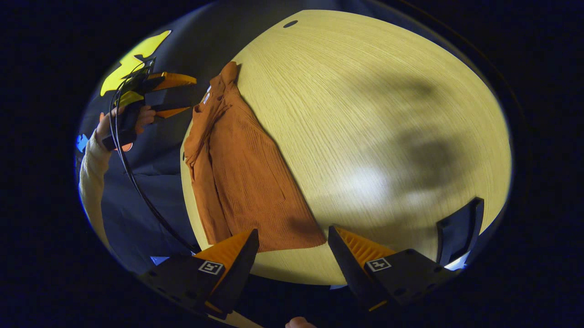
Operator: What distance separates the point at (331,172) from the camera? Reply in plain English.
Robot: Measured from the camera, the point at (331,172) is 148 mm away.
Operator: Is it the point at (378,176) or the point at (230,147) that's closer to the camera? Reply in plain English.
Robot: Measured from the camera, the closer of the point at (378,176) and the point at (230,147) is the point at (378,176).
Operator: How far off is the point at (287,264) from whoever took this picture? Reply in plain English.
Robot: In camera coordinates, the point at (287,264) has a depth of 180 mm.
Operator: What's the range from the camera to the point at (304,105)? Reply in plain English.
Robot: The camera is separated from the point at (304,105) by 172 mm.
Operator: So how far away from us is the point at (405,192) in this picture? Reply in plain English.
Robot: The depth at the point at (405,192) is 99 mm.
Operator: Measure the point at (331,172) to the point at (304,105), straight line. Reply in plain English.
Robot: In the real scene, the point at (331,172) and the point at (304,105) are separated by 102 mm, point to point.
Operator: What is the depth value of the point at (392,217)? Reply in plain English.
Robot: The photo places the point at (392,217) at a depth of 104 mm.
